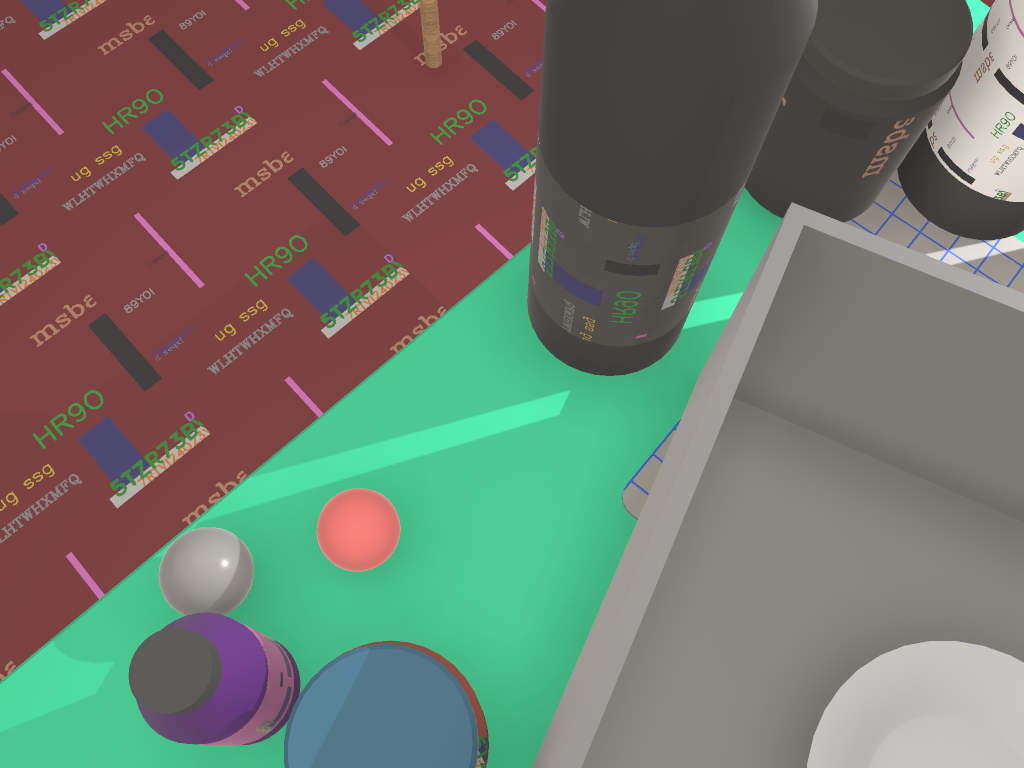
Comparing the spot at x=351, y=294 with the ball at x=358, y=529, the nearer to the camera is the ball at x=358, y=529.
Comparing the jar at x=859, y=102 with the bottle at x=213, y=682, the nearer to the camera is the bottle.
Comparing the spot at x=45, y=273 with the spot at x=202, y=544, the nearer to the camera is the spot at x=202, y=544.
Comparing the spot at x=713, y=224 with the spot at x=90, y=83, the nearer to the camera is the spot at x=713, y=224.
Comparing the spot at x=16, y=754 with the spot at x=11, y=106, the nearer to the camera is the spot at x=16, y=754.
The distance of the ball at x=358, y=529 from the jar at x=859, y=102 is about 0.305 m.
